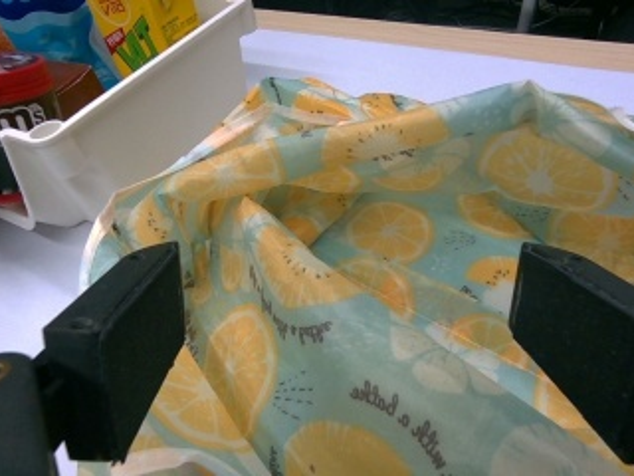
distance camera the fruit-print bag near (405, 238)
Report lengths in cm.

23.4

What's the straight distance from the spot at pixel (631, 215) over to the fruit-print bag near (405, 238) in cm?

9.9

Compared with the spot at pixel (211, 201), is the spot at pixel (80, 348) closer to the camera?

Yes

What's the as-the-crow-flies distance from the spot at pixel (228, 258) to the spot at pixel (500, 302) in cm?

12.5

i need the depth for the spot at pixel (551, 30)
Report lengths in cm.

161.9

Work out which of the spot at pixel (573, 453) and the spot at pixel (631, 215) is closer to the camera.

spot at pixel (573, 453)

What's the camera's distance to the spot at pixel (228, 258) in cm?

18.1

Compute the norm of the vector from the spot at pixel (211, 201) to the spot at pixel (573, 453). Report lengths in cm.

14.5

